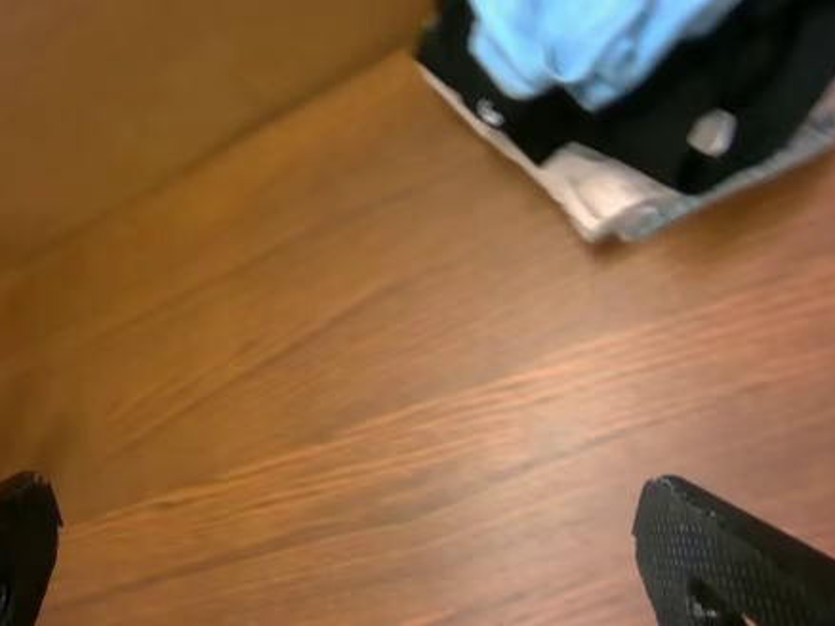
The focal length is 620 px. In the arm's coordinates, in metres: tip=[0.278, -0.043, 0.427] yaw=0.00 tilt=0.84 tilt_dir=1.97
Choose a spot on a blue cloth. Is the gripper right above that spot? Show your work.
Blue cloth: at (590, 4)
Going straight down, the gripper lands at: (576, 496)
Error right in the picture ≈ 0.054 m
Error up in the picture ≈ 0.287 m
Picture right, in the arm's axes = (cos(yaw), sin(yaw)) = (cos(0.00), sin(0.00)) = (1.000, 0.000)
Picture up, in the arm's axes = (-sin(yaw), cos(yaw)) = (0.000, 1.000)
Move = error right × picture right + error up × picture up = 0.054 × (1.000, 0.000) + 0.287 × (0.000, 1.000) = (0.054, 0.287) m
New position = tip + move = (0.278, -0.043) + (0.054, 0.287) = (0.332, 0.244) m
Length of the move = √(0.054² + 0.287²) = 0.292 m
Lined up (within 0.02 m)? 0.292 ≥ 0.02, so no
